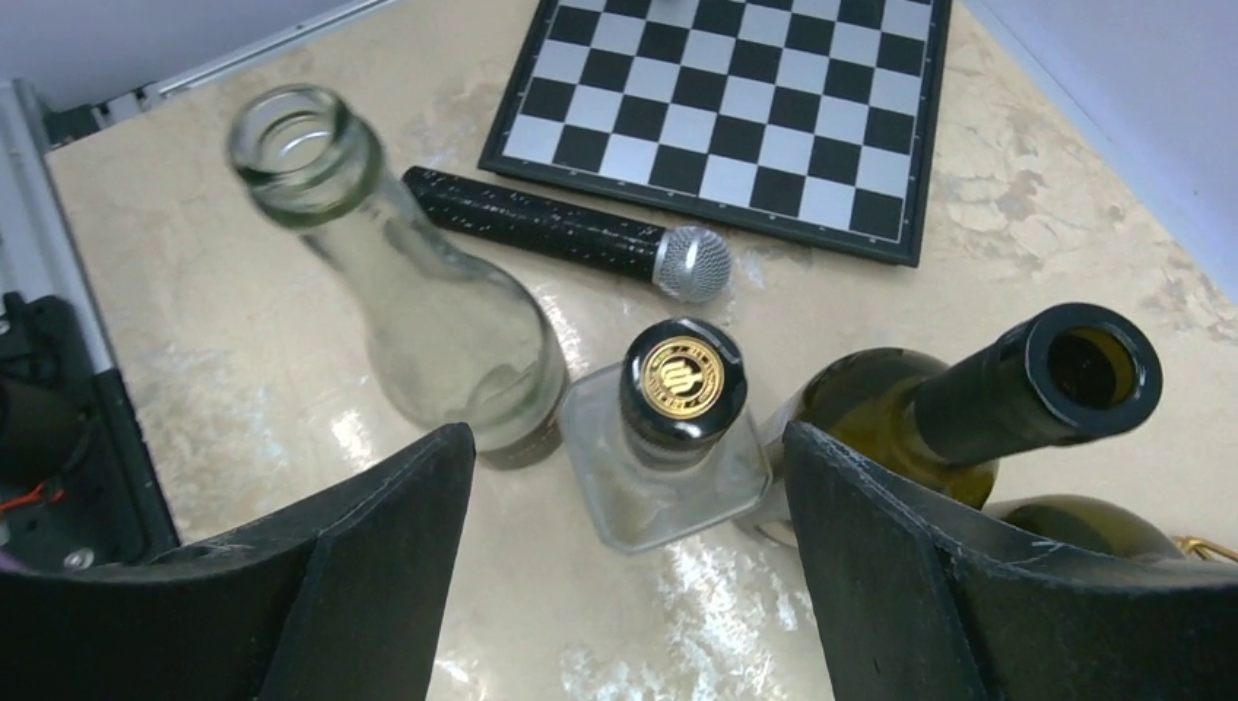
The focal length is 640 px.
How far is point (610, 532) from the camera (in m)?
0.217
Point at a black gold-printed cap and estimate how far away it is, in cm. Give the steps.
Pixel: (681, 383)
Endpoints: (683, 319), (683, 449)
Apparent size = 449 - 319 = 130 px
True size ≈ 2.9 cm
Depth = focal length * true size / apparent size = 640 * 2.9 / 130 = 14.3 cm
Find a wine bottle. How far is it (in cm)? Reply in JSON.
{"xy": [1054, 387], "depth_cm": 12.9}
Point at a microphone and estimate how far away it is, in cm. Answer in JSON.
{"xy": [676, 256], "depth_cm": 40.4}
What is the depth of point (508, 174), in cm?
45.2
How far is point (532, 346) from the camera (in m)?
0.269
